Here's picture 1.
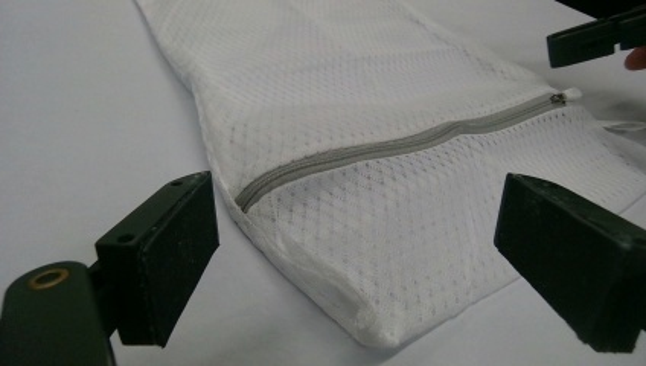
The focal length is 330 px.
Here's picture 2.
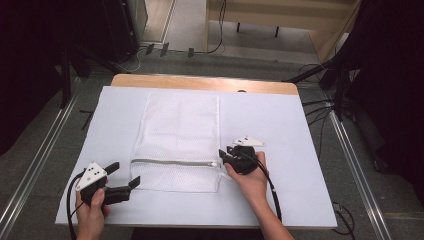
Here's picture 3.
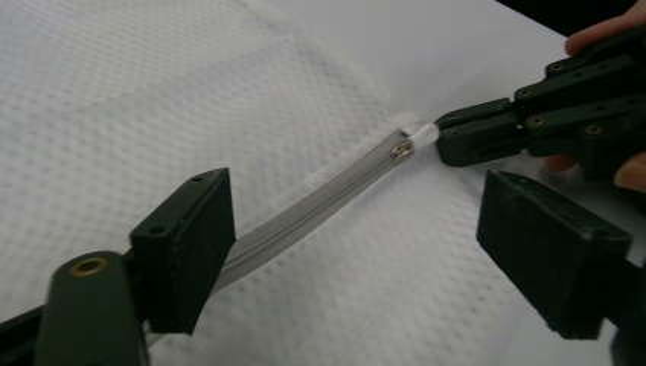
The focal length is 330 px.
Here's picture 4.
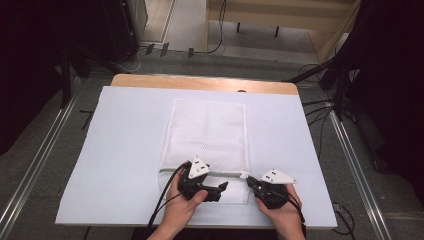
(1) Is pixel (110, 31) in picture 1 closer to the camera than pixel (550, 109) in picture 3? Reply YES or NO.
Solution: NO
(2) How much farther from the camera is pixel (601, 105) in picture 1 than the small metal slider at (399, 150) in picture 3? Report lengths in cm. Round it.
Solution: 13 cm
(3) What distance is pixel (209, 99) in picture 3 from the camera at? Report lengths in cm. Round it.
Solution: 18 cm
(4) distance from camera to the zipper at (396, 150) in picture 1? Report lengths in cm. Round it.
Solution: 21 cm
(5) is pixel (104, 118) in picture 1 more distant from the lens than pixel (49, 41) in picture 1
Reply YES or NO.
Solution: NO
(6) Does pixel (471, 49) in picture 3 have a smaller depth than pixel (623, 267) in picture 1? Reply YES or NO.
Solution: NO
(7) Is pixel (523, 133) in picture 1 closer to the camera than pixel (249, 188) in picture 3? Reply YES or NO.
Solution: NO
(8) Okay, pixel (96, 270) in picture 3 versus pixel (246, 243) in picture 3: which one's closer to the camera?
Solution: Pixel (96, 270) in picture 3
